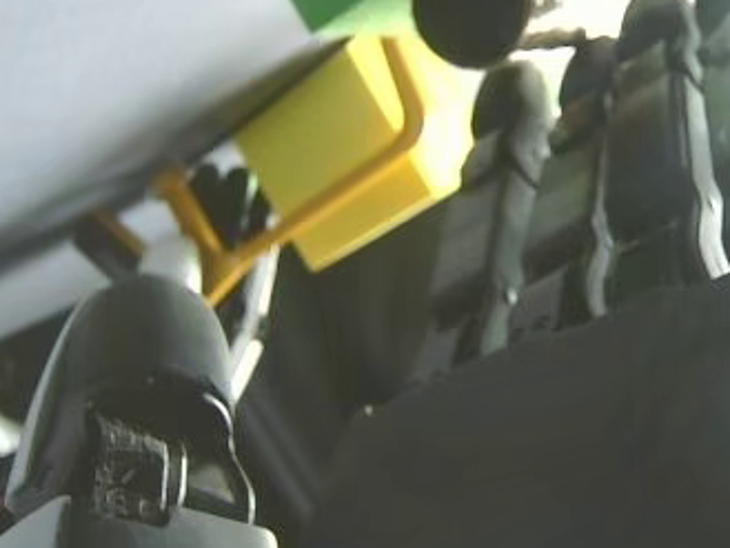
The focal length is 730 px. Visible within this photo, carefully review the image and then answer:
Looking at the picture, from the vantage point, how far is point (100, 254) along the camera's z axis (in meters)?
0.533

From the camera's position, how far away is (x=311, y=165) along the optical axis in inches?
17.80

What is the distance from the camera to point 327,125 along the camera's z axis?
43.9 cm

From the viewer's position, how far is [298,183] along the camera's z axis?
1.510ft
